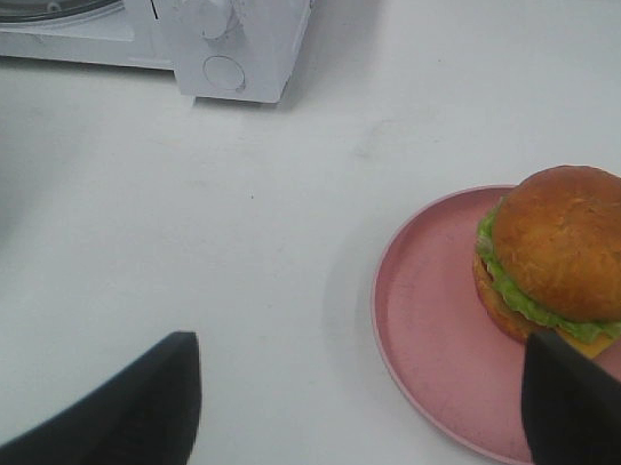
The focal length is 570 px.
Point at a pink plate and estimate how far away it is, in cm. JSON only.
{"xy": [456, 367], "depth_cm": 36.3}
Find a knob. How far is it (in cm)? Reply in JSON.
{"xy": [207, 10], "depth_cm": 43.3}
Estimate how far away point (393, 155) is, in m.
0.494
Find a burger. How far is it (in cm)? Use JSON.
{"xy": [571, 261], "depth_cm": 30.3}
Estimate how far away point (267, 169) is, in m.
0.483
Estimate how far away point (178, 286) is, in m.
0.407
